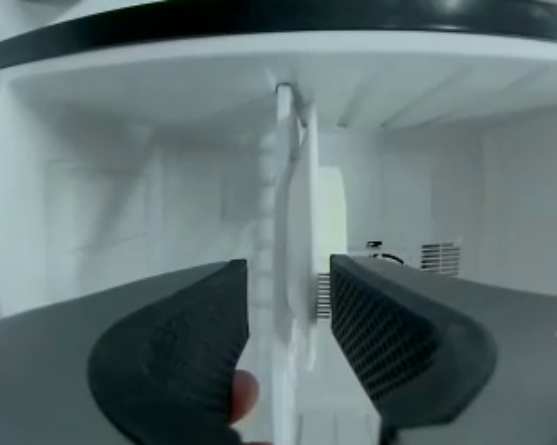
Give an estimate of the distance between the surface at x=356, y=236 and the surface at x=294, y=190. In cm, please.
About 20.9 cm.
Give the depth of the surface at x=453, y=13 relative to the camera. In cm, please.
About 7.2 cm.
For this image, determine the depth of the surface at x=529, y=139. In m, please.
About 0.191 m.
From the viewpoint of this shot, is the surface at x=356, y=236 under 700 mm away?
Yep.
